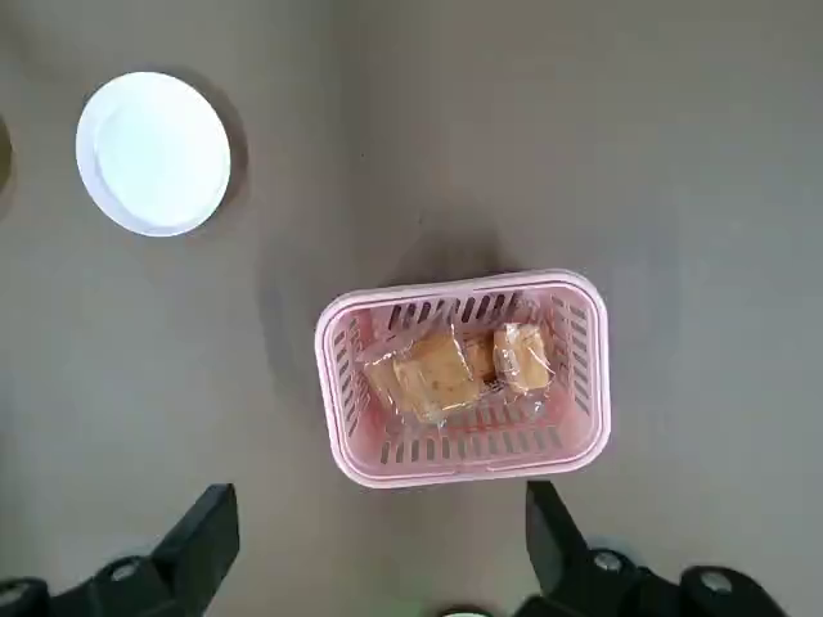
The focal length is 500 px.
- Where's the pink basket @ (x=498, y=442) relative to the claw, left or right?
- It's right for the pink basket @ (x=498, y=442).
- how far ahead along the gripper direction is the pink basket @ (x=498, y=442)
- The pink basket @ (x=498, y=442): 12.9 in.
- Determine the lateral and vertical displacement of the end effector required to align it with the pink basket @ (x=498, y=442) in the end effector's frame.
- The gripper should go 3.6 in right and 4.5 in down.
